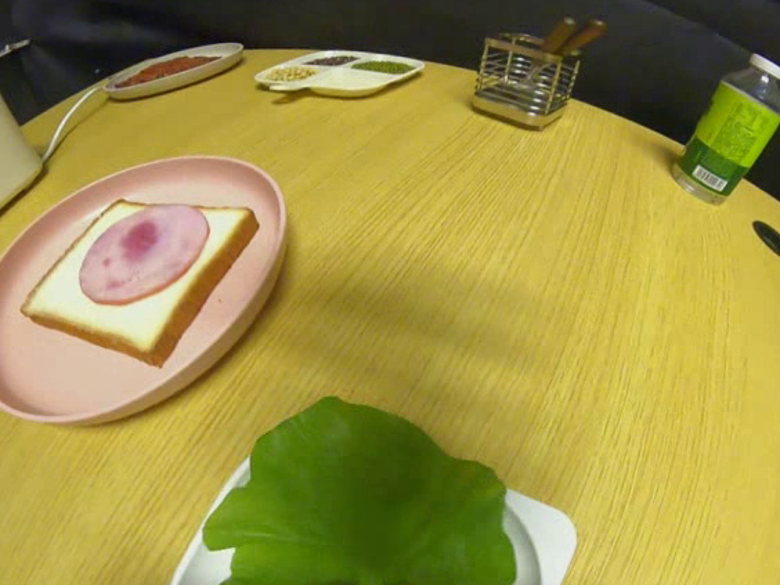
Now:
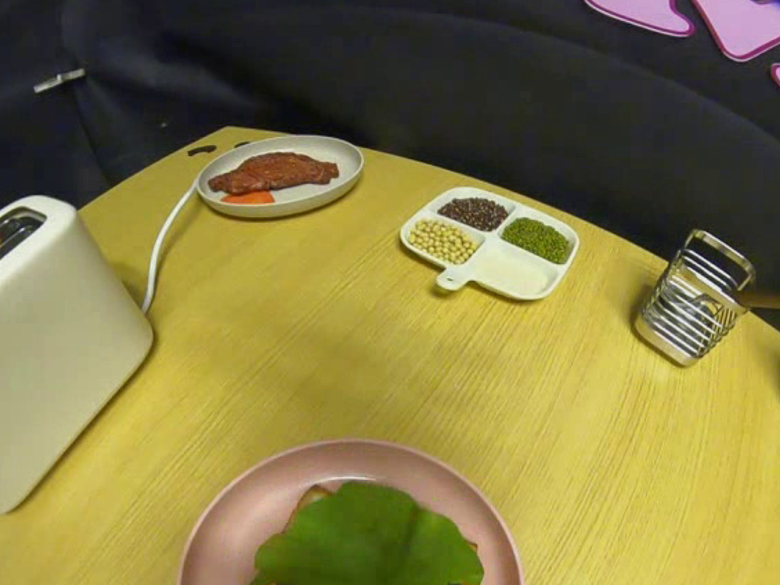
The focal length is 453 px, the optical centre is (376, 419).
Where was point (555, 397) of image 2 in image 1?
[372, 143]
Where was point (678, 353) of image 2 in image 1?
[522, 115]
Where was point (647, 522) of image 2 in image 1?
[478, 219]
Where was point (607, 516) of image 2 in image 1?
[423, 212]
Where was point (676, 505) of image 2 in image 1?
[518, 210]
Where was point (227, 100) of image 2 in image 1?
[146, 40]
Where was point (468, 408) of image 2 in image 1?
[281, 156]
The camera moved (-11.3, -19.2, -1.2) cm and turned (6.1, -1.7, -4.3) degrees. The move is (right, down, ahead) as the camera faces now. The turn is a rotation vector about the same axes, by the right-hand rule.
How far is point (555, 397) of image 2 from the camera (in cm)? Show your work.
In image 1: (372, 143)
Lens distortion: too large to triangulate
Depth ~ 32.5 cm
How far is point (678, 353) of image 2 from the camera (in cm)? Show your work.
In image 1: (522, 115)
Lens distortion: too large to triangulate
Depth ~ 33.0 cm
